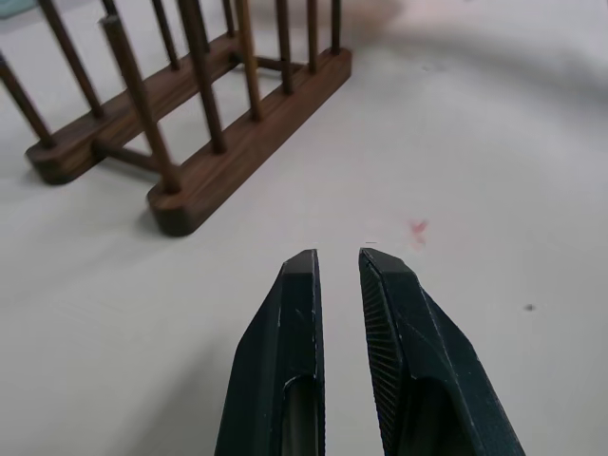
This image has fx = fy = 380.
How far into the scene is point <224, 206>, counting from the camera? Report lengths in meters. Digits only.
0.197

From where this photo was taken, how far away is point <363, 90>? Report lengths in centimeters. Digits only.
27.8

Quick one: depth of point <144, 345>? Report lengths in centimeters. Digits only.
14.2

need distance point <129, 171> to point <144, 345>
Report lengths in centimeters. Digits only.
12.0

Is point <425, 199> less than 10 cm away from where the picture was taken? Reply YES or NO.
NO.

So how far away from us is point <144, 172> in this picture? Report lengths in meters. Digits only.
0.220

